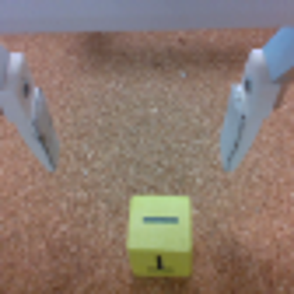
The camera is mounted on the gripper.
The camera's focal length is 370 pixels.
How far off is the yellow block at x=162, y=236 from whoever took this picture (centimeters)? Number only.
19.8
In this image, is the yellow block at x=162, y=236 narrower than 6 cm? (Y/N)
Y.
